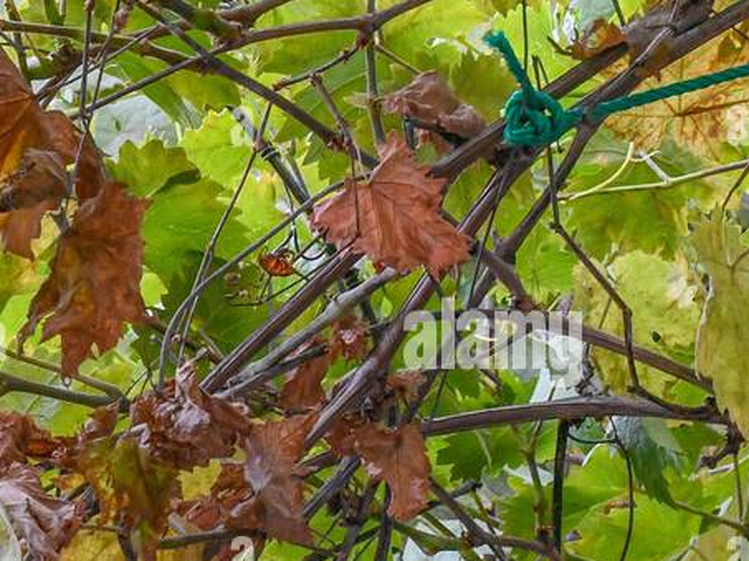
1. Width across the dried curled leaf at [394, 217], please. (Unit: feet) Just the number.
0.3
